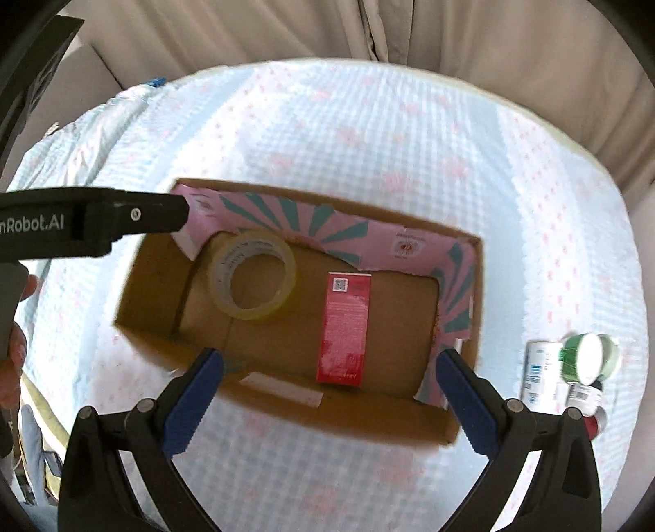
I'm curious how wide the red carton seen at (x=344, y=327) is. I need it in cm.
Roughly 4.2 cm
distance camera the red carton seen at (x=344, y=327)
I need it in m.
Roughly 0.233 m
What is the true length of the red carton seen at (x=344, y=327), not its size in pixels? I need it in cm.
Roughly 11.0 cm
